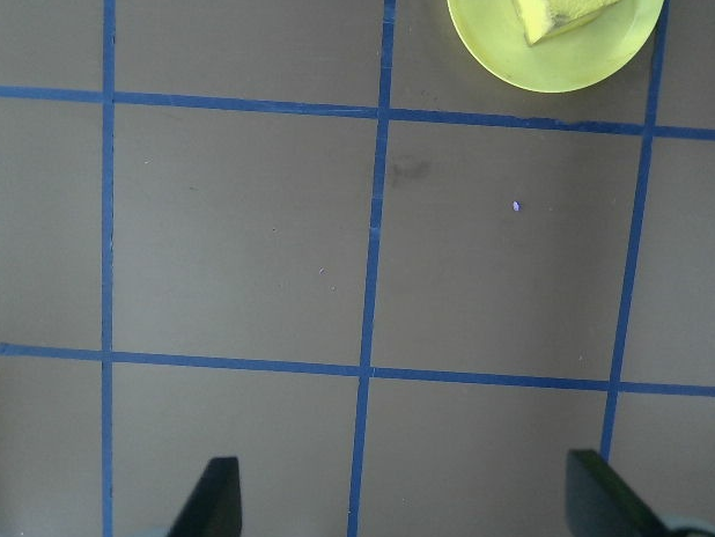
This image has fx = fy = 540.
Input: Could you estimate how far the yellow plate at pixel <540, 65> is from the camera?
Output: approximately 45.7 cm
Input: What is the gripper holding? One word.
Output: Nothing
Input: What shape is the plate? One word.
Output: Round
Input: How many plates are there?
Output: There is one plate.
